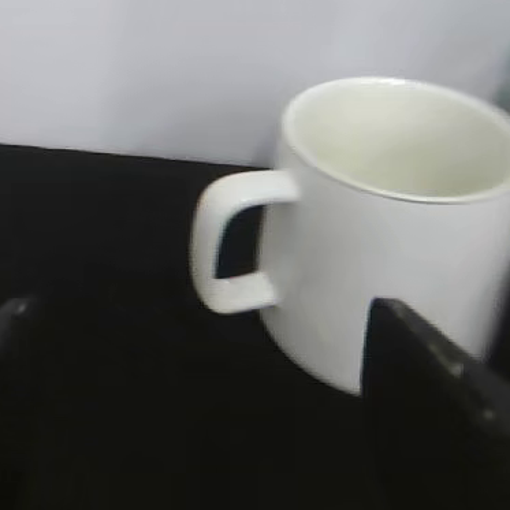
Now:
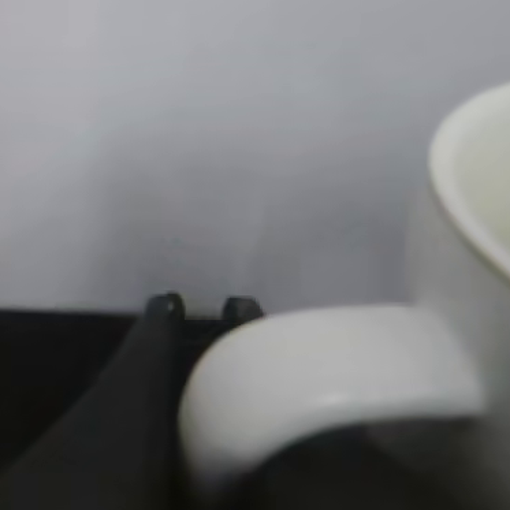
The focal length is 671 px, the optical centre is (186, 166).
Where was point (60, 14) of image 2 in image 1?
out of view
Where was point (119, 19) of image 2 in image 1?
out of view
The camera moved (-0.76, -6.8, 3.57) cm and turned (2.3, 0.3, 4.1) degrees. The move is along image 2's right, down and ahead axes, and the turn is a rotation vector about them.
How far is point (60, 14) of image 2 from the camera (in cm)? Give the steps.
Same point in image 1: out of view, so can't triangulate
Depth ≈ 24.4 cm
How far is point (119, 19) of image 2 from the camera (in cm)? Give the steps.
Same point in image 1: out of view, so can't triangulate
Depth ≈ 24.3 cm
